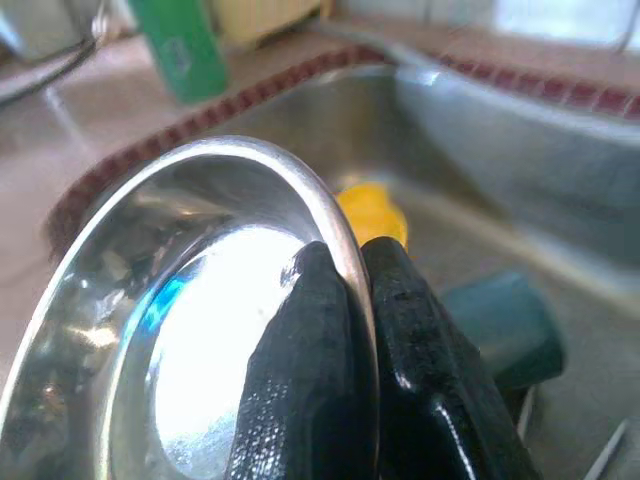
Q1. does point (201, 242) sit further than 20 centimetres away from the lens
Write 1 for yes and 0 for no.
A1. 0

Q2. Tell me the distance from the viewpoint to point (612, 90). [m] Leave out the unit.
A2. 0.282

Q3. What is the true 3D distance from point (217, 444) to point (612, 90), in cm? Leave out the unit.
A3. 32.9

